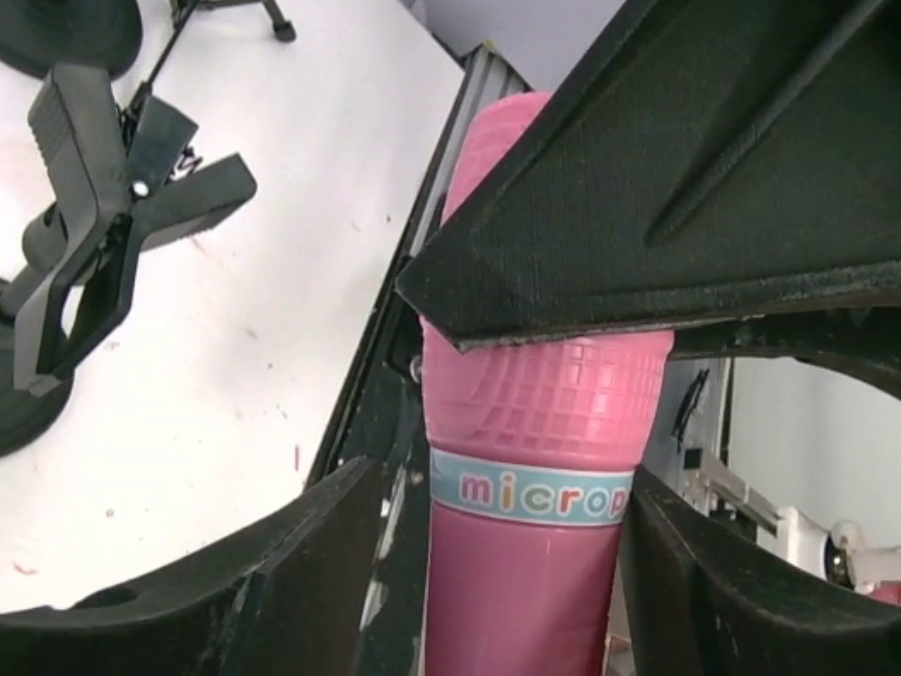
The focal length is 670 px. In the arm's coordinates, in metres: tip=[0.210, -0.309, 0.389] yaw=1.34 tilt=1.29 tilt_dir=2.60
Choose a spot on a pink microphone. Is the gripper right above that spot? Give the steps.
Pink microphone: pixel (538, 429)
Going straight down, the gripper lands at: (65, 541)
Gap right in the image ≈ -0.030 m (measured in the arm's xy plane; from this camera angle, the point appears right of the landing spot)
Gap up in the image ≈ -0.001 m
Image right, in the arm's axes = (cos(yaw), sin(yaw)) = (cos(1.34), sin(1.34)) = (0.229, 0.973)
Image up, in the arm's axes = (-sin(yaw), cos(yaw)) = (-0.973, 0.229)
Move = gap right × image right + gap up × image up = -0.030 × (0.229, 0.973) + (-0.001) × (-0.973, 0.229) = (-0.006, -0.029) m
Target = tip + move = (0.210, -0.309) + (-0.006, -0.029) = (0.204, -0.338) m
Distance to move = √((-0.006)² + (-0.029)²) = 0.030 m
Lined up (within 0.02 m)? 0.030 ≥ 0.02, so no
